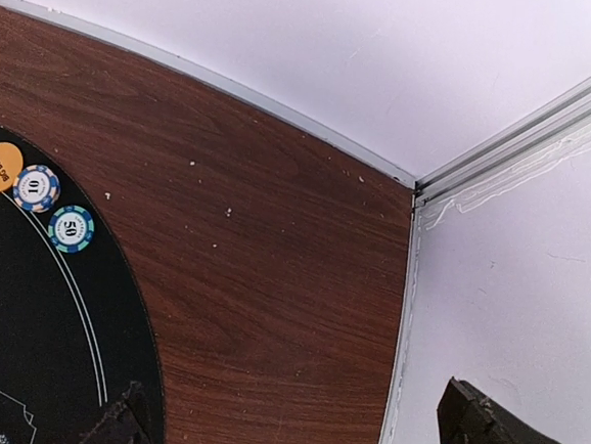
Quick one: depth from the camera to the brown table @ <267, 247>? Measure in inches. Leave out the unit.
12.8
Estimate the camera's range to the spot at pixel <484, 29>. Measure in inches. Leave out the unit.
9.8
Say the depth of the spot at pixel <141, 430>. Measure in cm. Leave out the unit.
8.4
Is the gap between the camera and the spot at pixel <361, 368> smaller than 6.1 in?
no
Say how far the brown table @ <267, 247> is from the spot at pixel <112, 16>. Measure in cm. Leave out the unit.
31.5
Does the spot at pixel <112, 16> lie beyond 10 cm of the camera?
yes
